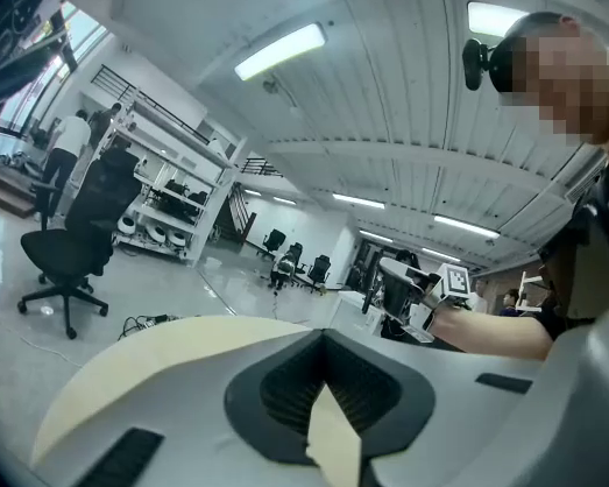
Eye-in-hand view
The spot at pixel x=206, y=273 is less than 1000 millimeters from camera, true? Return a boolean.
false
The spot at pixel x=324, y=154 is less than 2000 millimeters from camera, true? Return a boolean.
false
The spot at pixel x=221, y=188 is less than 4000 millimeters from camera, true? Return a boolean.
true
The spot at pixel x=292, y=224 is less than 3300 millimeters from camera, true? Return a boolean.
false
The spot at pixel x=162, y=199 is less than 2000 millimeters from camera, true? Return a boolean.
false
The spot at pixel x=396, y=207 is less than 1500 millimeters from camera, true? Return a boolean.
false
